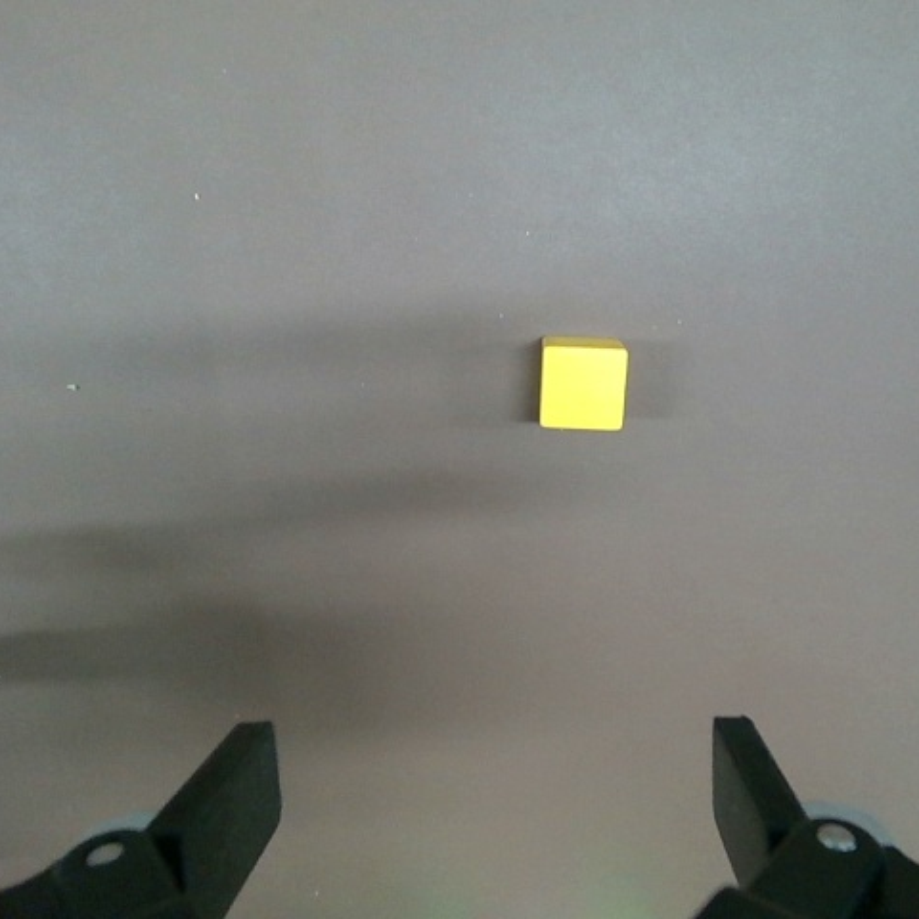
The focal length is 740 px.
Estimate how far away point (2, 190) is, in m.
0.453
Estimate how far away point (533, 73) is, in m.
0.436
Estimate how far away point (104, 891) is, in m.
0.096
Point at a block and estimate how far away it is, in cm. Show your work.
Position in the image: (584, 383)
Edge pixels: (581, 429), (584, 337)
Size in pixels = √((584 - 581)² + (429 - 337)²) = 92 px
Real size ≈ 5.6 cm
Distance = focal length · real size / size in pixels = 740 · 5.6 / 92 = 45.0 cm
